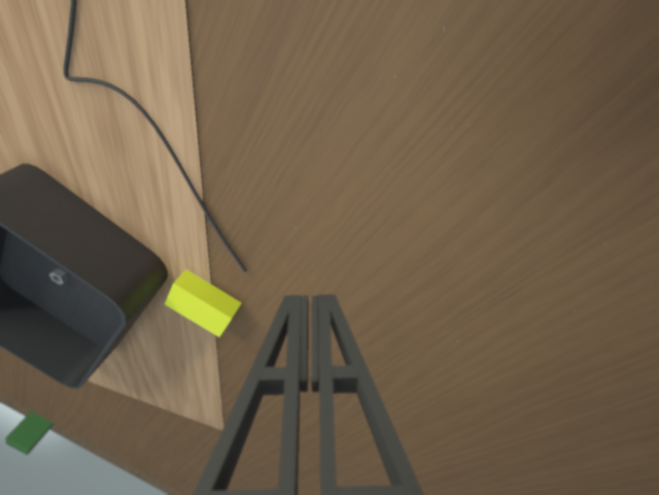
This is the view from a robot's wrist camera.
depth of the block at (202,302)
38.9 centimeters
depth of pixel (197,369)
51.9 centimeters
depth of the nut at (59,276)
45.6 centimeters
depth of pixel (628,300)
28.4 centimeters
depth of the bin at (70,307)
50.9 centimeters
